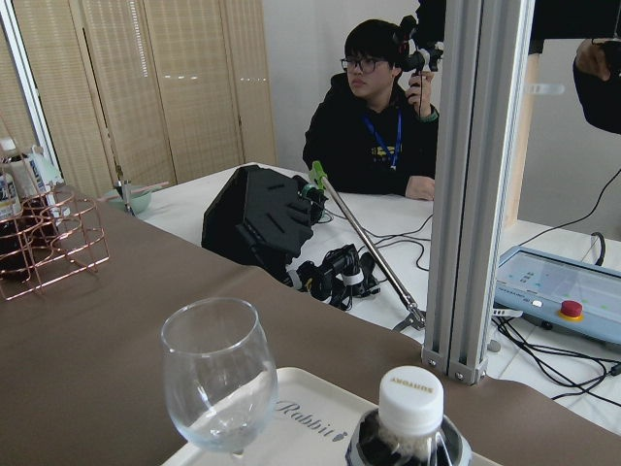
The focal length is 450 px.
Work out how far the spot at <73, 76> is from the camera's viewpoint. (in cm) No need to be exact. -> 158 centimeters.
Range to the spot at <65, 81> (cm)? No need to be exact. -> 157 centimeters.
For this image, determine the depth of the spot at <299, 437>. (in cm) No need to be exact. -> 44 centimeters.
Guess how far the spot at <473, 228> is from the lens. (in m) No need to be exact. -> 0.42 meters.
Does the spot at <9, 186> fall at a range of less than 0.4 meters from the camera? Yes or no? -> No.
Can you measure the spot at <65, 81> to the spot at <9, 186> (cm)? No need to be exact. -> 90 centimeters.
